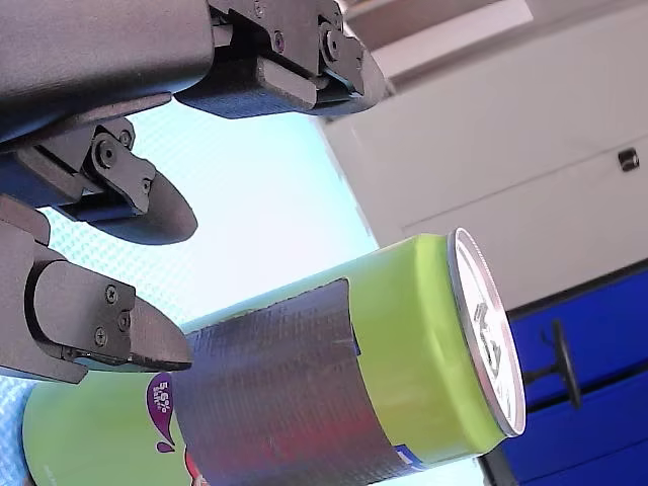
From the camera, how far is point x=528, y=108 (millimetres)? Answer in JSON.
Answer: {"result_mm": 2092}
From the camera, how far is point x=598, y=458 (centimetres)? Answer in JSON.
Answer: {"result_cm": 249.4}
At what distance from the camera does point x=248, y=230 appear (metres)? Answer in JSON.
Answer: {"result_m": 0.410}
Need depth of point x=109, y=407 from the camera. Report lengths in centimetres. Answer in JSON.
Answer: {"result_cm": 17.2}
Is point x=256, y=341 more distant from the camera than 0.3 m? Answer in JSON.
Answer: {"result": false}
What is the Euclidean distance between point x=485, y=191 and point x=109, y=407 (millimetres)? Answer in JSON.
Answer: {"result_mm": 2224}
